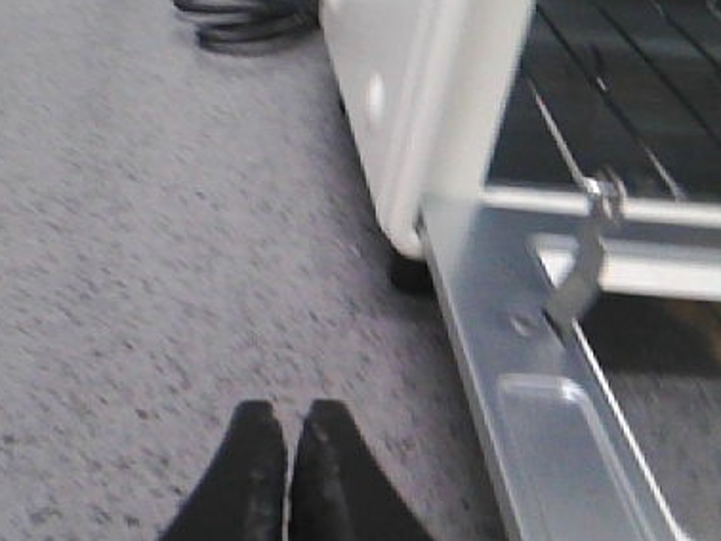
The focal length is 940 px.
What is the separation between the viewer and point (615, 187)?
0.222 metres

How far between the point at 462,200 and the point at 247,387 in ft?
0.262

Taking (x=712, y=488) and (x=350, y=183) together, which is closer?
(x=712, y=488)

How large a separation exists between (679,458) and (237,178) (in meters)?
0.185

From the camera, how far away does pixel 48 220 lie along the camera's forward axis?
1.025ft

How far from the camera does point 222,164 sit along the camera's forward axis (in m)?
0.367

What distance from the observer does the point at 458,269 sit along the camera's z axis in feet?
0.799

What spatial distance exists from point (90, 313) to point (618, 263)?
15.0 centimetres

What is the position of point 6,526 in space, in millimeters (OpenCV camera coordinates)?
(-77, 56, 205)

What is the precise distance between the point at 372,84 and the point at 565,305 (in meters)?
0.101

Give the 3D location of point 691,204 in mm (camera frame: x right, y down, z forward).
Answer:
(98, -20, 288)

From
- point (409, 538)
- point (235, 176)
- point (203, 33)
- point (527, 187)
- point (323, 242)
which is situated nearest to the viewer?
point (409, 538)

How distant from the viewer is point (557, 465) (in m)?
0.192

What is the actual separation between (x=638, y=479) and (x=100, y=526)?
0.373 ft

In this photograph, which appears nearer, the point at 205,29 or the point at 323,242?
the point at 323,242

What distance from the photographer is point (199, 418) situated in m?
0.242

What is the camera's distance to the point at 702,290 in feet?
0.848

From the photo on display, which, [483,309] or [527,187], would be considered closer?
[483,309]

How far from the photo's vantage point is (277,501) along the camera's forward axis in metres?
0.088

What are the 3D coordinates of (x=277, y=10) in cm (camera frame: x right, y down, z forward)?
(-4.6, -14.5, 51.5)

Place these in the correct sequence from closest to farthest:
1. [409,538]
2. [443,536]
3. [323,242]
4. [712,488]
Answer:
[409,538] → [443,536] → [712,488] → [323,242]

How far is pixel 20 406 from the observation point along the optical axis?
0.775 ft

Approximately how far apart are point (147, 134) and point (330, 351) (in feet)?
0.508
